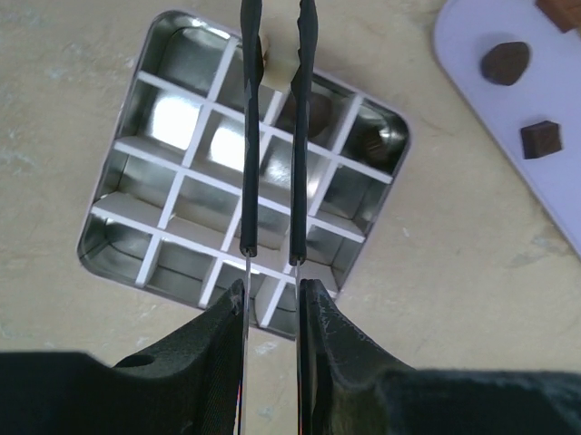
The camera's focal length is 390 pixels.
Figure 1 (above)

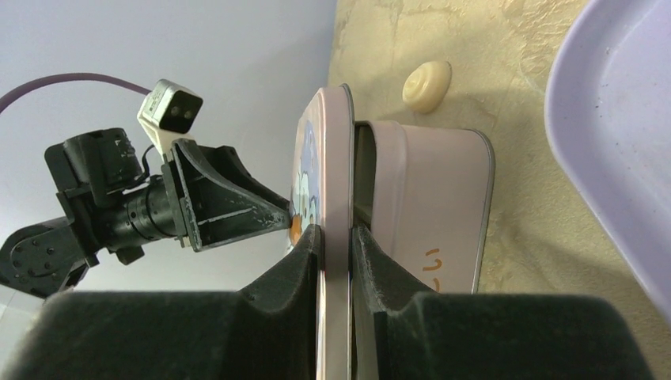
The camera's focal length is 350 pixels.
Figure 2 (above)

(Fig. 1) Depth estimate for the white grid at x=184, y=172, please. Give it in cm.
~25.8 centimeters
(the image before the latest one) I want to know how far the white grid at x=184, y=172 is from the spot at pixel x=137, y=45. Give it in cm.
~10.6 centimeters
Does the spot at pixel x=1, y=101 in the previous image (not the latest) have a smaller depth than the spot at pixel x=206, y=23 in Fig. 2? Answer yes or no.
Yes
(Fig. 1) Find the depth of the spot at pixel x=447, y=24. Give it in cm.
~29.2 centimeters
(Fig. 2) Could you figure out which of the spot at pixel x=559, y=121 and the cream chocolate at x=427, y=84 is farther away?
The cream chocolate at x=427, y=84
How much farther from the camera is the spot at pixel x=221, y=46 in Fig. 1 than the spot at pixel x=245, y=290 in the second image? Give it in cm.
20.6 centimeters
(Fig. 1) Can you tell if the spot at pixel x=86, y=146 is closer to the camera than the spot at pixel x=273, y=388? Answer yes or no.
Yes
